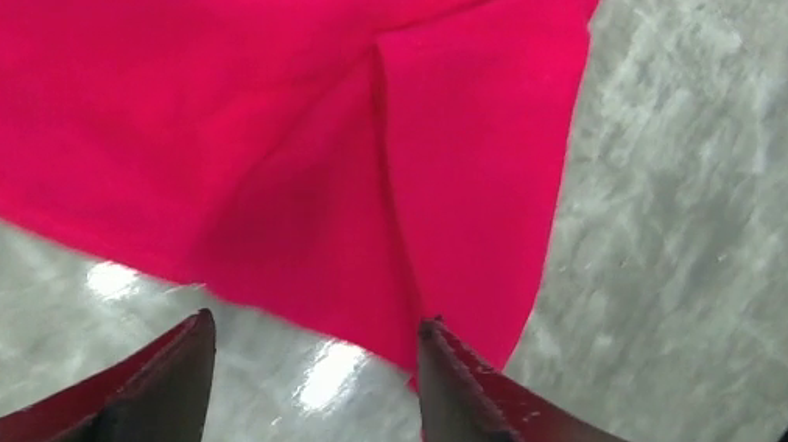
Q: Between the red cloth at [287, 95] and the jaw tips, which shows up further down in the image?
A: the jaw tips
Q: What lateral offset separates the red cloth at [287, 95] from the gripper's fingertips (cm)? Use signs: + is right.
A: -1.5
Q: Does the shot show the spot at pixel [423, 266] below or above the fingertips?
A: above
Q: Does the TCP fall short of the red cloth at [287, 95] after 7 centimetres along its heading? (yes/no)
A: yes
